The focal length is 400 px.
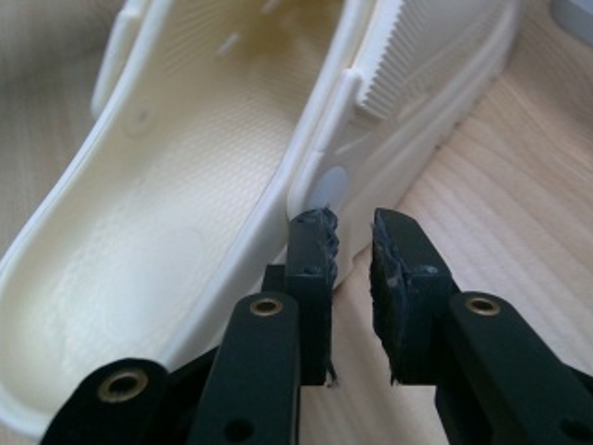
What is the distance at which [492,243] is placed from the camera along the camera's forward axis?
145mm

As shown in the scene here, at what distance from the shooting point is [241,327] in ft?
0.22

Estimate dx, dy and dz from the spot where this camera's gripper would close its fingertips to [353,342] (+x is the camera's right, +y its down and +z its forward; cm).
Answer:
(0.5, 3.6, 2.9)

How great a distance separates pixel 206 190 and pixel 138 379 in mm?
131

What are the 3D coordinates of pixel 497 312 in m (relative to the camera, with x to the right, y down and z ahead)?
(0.035, 0.016, 0.068)

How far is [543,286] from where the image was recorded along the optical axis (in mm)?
134

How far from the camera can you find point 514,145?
0.16 meters

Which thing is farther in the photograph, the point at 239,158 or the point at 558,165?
the point at 239,158

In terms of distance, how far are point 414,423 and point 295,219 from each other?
0.258 ft

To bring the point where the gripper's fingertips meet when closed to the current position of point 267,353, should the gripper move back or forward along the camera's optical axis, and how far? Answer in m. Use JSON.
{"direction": "back", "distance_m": 0.051}

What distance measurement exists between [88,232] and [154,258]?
0.03 m

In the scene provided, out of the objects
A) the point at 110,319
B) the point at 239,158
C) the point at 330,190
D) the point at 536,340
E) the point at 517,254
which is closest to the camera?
the point at 536,340

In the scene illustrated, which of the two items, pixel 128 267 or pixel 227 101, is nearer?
pixel 128 267

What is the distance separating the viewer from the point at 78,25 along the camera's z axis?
0.28 metres

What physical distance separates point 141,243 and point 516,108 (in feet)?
0.57

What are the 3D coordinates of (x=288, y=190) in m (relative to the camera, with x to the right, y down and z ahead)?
(-0.002, -0.008, 0.101)

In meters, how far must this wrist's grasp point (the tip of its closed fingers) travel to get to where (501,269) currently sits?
0.07

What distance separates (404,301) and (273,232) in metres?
0.04

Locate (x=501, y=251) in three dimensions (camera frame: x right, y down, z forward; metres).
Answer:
(0.075, 0.010, 0.143)

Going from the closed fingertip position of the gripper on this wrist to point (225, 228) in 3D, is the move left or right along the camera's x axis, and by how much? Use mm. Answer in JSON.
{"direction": "left", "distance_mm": 45}

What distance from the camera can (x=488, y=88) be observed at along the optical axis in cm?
17.8

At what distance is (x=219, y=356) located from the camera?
6.0 centimetres

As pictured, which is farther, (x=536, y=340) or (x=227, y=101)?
(x=227, y=101)

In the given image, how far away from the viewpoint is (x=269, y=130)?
193 millimetres

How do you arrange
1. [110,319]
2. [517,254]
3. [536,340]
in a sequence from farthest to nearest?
1. [110,319]
2. [517,254]
3. [536,340]

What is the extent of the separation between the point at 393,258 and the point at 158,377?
0.05m

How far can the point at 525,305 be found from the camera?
0.13 meters
